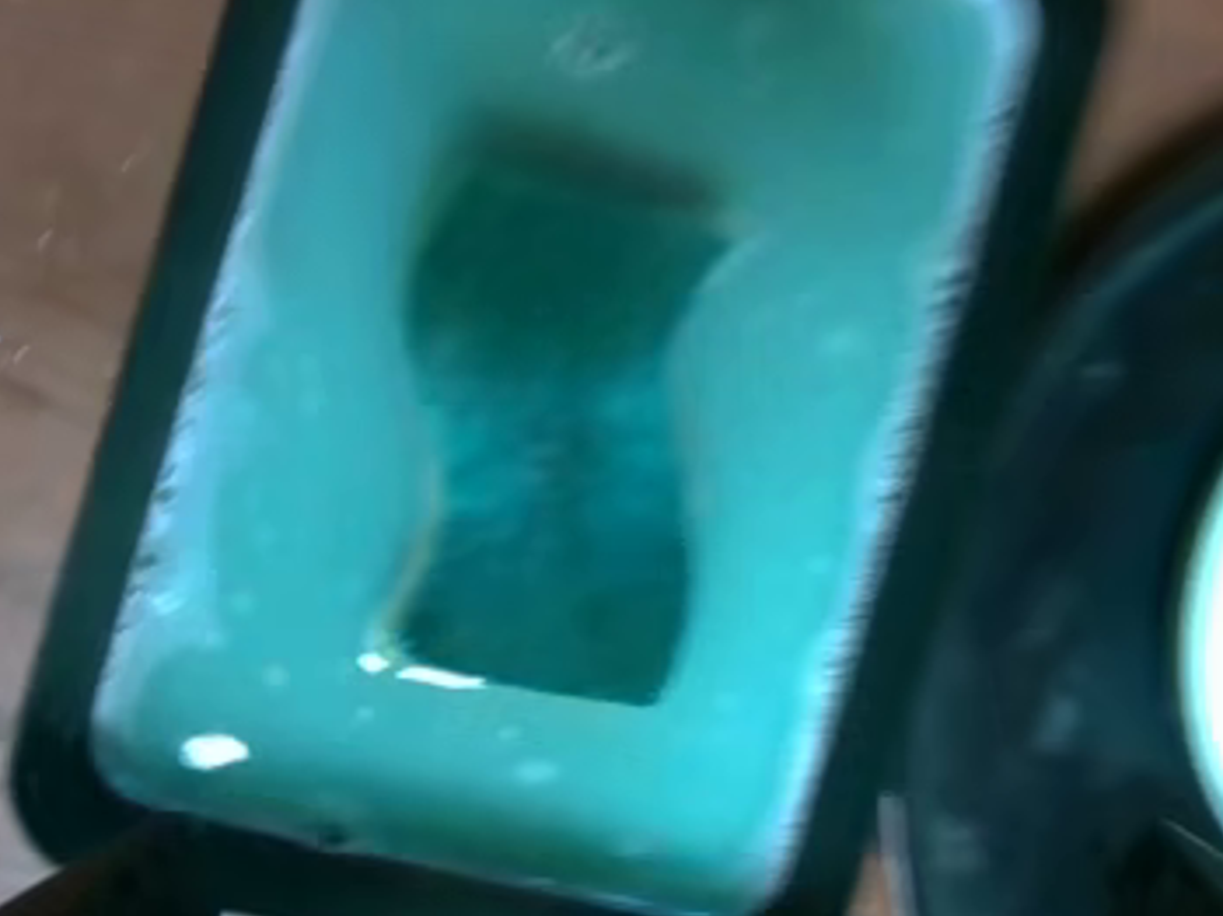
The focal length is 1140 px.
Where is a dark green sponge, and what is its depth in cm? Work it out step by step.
Location: (571, 249)
Endpoints: (525, 688), (578, 159)
Apparent size = √((578 - 525)² + (688 - 159)²) = 532 px
Physical size ≈ 12.7 cm
Depth = focal length · physical size / apparent size = 1140 · 12.7 / 532 = 27.2 cm
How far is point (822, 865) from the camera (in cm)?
29.3
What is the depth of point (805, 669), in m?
0.292
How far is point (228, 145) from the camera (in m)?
0.255
